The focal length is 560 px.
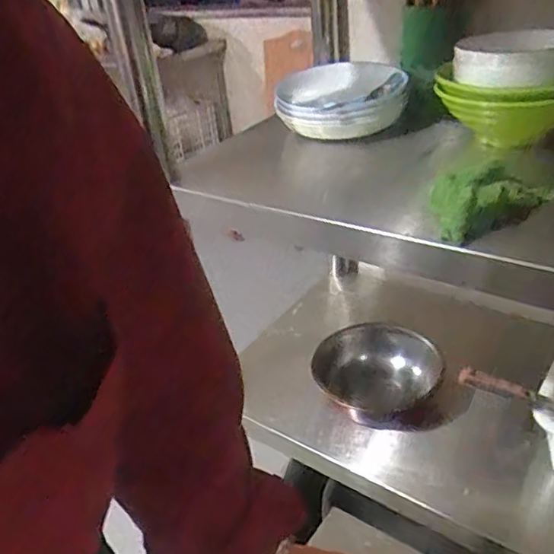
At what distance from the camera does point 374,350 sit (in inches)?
38.23

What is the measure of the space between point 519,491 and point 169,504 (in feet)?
1.742

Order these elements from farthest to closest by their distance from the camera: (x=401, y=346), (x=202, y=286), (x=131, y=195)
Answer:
(x=401, y=346), (x=202, y=286), (x=131, y=195)

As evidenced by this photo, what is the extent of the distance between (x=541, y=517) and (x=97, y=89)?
72.4 cm

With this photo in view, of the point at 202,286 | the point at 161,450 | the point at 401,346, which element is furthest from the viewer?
the point at 401,346

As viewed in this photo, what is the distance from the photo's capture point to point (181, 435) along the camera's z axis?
0.395 metres

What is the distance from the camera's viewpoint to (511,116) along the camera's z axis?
26.95 inches

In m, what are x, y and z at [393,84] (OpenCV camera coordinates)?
(0.174, -0.289, 0.848)

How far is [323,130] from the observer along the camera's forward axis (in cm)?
82.7

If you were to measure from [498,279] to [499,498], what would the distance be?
0.359 m

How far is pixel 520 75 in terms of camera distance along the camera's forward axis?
676 mm

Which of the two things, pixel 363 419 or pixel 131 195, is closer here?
pixel 131 195

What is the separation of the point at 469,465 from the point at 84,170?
689 mm

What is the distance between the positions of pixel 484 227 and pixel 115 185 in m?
0.377

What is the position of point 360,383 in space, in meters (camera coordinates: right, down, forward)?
(0.146, 0.187, 0.985)

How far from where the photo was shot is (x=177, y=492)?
0.399m

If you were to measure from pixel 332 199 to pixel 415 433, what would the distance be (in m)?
0.378

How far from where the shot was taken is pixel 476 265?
0.544 m

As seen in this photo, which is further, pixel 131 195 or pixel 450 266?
pixel 450 266

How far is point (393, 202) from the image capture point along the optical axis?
79.0 centimetres

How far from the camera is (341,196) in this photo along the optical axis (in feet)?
2.879

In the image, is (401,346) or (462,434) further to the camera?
(401,346)

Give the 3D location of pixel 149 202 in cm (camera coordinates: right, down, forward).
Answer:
(-7.2, -4.2, 31.8)
